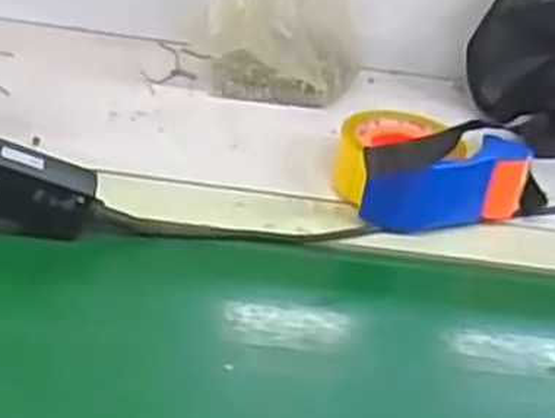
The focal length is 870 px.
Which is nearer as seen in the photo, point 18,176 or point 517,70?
point 18,176

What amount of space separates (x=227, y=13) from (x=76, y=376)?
0.34 m

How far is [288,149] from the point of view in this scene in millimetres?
787

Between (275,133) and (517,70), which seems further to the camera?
(517,70)

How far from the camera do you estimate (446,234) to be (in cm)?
73.0

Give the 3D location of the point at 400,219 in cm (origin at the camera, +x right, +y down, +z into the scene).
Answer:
(9.8, 0.9, 70.5)

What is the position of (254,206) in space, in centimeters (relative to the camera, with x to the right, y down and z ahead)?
(-1.9, -0.2, 71.0)

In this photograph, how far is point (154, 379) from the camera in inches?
28.07

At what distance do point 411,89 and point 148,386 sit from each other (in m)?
0.42

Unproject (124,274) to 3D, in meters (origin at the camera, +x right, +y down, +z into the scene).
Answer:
(-0.129, 0.055, 0.729)

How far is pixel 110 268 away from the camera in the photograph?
728mm

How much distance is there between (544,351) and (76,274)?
376 millimetres

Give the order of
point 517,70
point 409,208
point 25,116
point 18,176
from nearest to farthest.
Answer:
point 18,176 < point 409,208 < point 25,116 < point 517,70

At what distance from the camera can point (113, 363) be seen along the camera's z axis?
71.2cm

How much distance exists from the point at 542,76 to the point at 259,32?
0.30m

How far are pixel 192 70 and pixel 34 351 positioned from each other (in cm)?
33.4

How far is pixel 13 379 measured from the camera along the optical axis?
2.267 ft

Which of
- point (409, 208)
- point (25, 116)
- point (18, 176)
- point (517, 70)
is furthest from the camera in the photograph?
point (517, 70)

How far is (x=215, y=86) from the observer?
0.86 metres

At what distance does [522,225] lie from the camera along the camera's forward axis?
29.85 inches

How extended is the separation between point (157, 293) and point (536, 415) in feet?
1.02

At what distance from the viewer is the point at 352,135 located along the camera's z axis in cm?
74.3

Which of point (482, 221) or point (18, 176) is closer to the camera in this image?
point (18, 176)
